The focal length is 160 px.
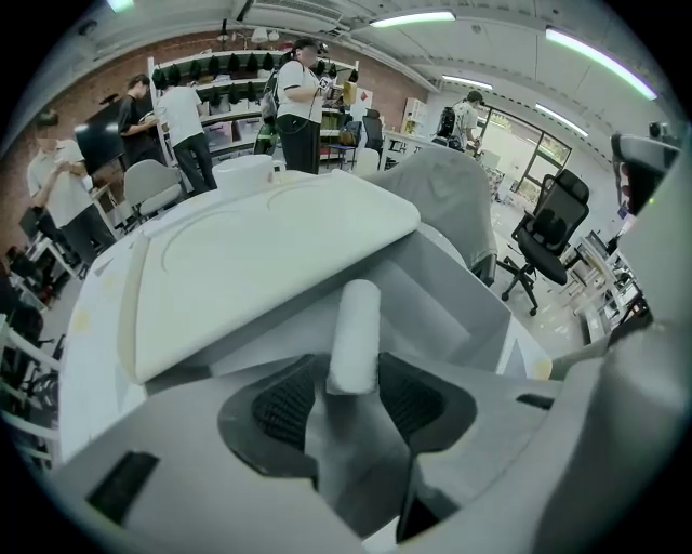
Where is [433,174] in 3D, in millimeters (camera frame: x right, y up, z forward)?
(305, 359, 486)

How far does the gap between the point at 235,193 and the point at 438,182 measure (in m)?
0.603

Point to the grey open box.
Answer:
(454, 315)

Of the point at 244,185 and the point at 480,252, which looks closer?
the point at 244,185

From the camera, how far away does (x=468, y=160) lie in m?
0.396

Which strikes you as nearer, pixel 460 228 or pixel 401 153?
pixel 460 228

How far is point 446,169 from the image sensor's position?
1.487 feet

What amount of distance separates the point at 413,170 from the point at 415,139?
96.2cm

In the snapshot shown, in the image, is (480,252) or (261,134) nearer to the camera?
(480,252)

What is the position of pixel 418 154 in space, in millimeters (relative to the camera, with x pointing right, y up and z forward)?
(262, 443, 485)

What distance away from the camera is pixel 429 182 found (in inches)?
19.80

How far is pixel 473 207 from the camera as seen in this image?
0.417 m

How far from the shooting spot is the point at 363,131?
2300mm

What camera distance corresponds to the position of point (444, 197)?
19.32 inches

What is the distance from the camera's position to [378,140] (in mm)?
2343

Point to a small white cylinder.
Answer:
(354, 337)

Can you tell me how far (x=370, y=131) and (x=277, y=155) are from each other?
5.267ft

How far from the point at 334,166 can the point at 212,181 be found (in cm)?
213.5

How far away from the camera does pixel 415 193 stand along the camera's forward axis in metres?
0.545
